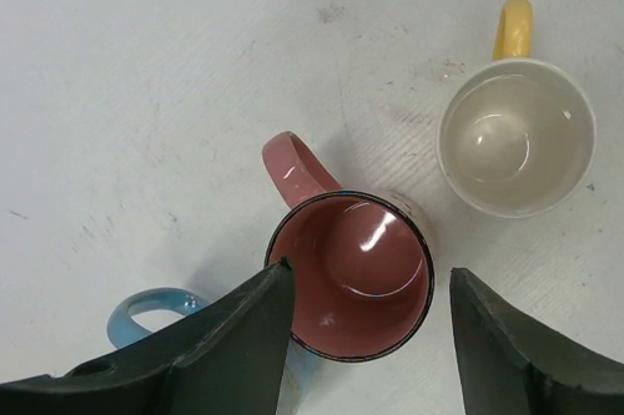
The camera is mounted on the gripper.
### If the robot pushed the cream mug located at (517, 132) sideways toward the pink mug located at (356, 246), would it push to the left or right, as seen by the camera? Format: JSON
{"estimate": "left"}

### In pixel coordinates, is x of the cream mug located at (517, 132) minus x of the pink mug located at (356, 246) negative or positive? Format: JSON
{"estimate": "positive"}

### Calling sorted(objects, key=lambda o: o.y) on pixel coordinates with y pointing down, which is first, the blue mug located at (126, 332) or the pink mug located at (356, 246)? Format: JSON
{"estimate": "the pink mug"}

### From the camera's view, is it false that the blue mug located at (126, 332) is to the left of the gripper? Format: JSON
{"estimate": "no"}

